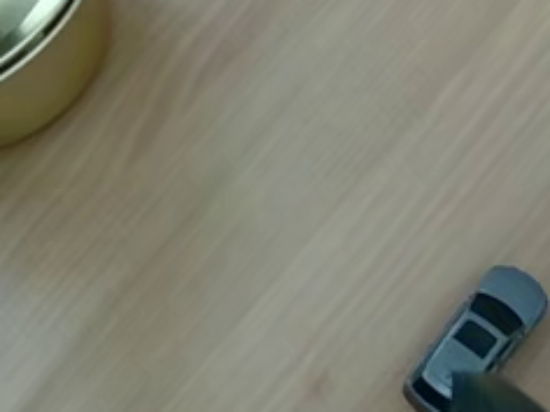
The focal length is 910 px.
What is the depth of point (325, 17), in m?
0.440
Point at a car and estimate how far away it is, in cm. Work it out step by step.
Position in the image: (504, 308)
Edges: (419, 408), (530, 276)
Apparent size = √((530 − 419)² + (408 − 276)²) = 172 px
True size ≈ 6.7 cm
Distance = focal length × true size ÷ apparent size = 910 × 6.7 ÷ 172 = 35.4 cm
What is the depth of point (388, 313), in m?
0.366
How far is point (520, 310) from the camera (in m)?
0.342
